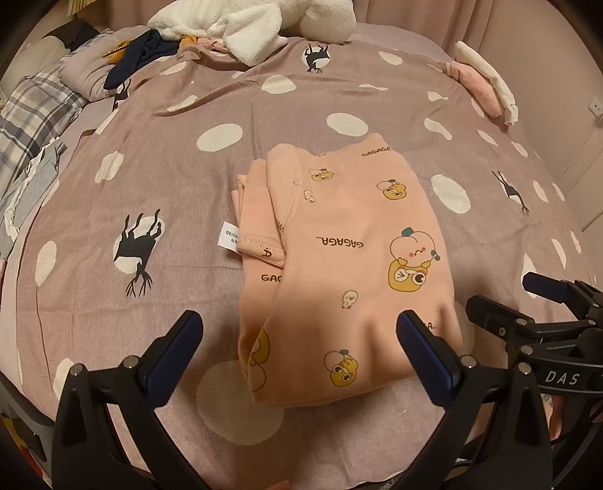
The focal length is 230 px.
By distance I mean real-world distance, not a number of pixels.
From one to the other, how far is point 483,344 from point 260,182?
10.73 inches

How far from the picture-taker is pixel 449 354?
0.07 meters

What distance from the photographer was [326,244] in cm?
15.4

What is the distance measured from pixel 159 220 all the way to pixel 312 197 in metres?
0.16

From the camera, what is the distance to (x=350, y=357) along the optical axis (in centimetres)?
13.3

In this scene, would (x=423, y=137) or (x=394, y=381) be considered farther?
(x=423, y=137)

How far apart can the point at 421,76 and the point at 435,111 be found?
0.16 meters

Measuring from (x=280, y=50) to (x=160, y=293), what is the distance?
557 mm

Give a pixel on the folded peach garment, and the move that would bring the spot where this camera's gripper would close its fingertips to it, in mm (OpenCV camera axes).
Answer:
(351,263), offset (33, -23, 22)

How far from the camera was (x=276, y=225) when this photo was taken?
16.7 cm

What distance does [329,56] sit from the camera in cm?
41.0

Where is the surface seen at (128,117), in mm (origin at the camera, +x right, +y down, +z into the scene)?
(-335, -248, 298)

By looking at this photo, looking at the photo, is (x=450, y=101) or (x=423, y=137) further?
(x=450, y=101)

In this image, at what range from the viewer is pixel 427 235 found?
0.533ft

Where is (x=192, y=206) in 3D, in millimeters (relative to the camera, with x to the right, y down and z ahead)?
(-109, -40, 210)

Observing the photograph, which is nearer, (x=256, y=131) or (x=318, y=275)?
(x=318, y=275)

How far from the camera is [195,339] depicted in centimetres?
9.0

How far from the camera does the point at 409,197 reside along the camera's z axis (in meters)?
0.18
